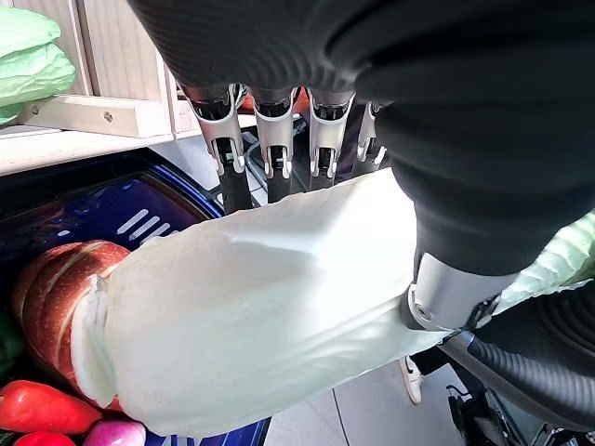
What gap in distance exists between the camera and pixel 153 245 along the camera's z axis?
0.131m

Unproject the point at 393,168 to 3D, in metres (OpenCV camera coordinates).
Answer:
(0.021, -0.017, 0.070)

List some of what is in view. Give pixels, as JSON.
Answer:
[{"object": "red pepper", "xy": [46, 407]}]

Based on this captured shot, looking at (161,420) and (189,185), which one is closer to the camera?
(161,420)

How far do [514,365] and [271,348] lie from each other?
5.36 inches

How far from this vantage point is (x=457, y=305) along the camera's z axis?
8.9 centimetres

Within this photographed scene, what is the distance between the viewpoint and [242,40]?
6.1 cm

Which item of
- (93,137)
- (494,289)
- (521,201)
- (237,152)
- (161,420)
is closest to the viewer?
(521,201)

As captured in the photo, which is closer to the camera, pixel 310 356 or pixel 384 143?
pixel 384 143

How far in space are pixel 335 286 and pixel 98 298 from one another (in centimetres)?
8.9

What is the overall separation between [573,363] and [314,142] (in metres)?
0.173

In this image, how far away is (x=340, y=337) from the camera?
11.2 centimetres

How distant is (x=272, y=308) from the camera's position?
10.9 centimetres

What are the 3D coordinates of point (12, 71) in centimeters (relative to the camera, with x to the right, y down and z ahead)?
(-17.6, -10.2, 17.3)

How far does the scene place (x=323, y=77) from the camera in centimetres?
7.1

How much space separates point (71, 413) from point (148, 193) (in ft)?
0.833

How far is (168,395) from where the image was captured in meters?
0.105

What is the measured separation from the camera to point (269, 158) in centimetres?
14.8
